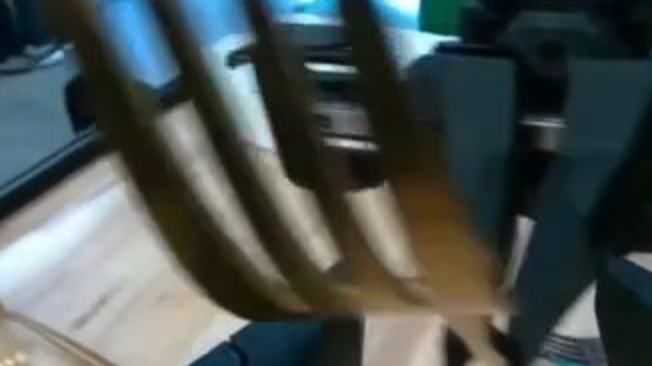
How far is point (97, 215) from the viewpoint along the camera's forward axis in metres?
0.55

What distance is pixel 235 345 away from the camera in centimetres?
7.7

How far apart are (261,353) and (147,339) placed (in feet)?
1.21

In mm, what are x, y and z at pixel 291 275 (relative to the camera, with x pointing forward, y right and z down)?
(82, -4, 11)

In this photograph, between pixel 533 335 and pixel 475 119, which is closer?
pixel 533 335

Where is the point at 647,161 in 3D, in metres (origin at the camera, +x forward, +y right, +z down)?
(0.159, 0.084, -0.006)

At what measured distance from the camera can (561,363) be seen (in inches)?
13.85

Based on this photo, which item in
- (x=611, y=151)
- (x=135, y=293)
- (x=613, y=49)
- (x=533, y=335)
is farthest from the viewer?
(x=135, y=293)

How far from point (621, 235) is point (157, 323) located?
333 mm

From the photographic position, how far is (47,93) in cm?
308.7

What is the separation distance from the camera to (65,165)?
60.9 cm

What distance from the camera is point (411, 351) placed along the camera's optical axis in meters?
0.38

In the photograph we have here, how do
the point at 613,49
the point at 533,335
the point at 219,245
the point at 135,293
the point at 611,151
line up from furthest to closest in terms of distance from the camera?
the point at 135,293 → the point at 613,49 → the point at 611,151 → the point at 533,335 → the point at 219,245

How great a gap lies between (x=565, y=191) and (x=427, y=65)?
0.06 m

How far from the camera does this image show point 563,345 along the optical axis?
36.5 centimetres

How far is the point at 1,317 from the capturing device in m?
0.46

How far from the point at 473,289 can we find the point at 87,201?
1.727 ft

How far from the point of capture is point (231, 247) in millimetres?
79

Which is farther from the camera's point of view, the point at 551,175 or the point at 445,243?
the point at 551,175

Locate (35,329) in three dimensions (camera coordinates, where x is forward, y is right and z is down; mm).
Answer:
(439, -181, 92)

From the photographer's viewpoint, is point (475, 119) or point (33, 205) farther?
point (33, 205)
